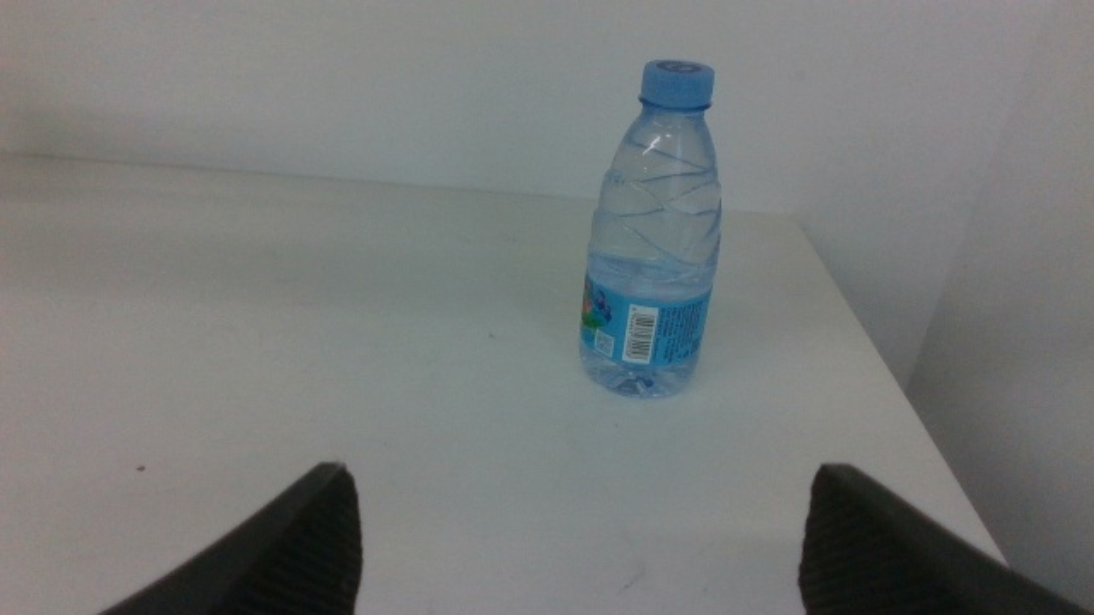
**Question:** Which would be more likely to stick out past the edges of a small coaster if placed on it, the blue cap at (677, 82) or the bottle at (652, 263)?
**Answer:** the bottle

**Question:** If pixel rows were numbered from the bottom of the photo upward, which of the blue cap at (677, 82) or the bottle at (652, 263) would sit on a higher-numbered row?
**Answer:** the blue cap

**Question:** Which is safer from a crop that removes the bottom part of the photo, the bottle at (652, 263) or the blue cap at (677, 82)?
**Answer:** the blue cap

